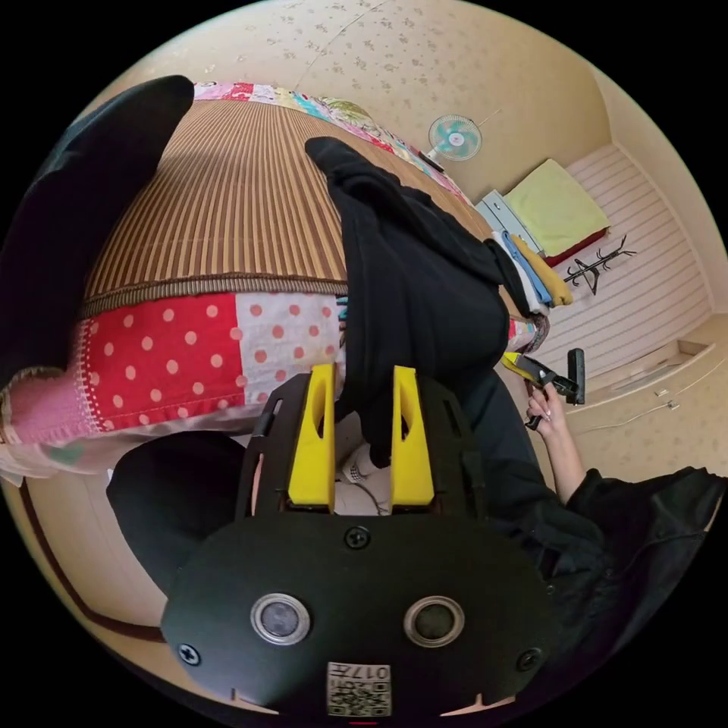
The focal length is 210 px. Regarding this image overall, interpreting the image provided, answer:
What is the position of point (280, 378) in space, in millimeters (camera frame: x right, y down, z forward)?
(-65, 5, 153)

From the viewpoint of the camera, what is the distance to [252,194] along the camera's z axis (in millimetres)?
158

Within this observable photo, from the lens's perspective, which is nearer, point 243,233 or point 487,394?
point 243,233

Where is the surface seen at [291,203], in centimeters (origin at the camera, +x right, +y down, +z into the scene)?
(-8.3, -18.4, 18.2)

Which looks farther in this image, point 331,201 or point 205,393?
point 331,201

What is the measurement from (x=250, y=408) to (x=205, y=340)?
60 mm

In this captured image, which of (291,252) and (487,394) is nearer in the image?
(291,252)

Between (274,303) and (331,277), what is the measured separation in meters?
0.057

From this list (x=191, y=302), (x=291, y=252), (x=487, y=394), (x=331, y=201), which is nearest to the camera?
(x=191, y=302)

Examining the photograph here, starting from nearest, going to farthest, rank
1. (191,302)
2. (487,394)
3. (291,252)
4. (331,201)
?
(191,302)
(291,252)
(331,201)
(487,394)

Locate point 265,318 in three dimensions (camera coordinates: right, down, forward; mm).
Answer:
(-73, -38, 141)

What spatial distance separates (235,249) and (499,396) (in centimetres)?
50.9

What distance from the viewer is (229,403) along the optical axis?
135 mm

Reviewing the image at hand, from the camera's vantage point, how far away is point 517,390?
2.113 meters

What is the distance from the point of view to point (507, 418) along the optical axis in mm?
387

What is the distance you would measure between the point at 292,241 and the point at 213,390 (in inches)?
5.54

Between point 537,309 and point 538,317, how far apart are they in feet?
0.536

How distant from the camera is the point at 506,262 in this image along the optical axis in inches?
25.39

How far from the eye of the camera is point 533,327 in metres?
0.759

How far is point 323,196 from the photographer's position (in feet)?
0.703

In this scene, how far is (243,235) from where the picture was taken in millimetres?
139

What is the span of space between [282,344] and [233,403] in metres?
0.057

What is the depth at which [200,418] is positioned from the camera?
0.413 ft
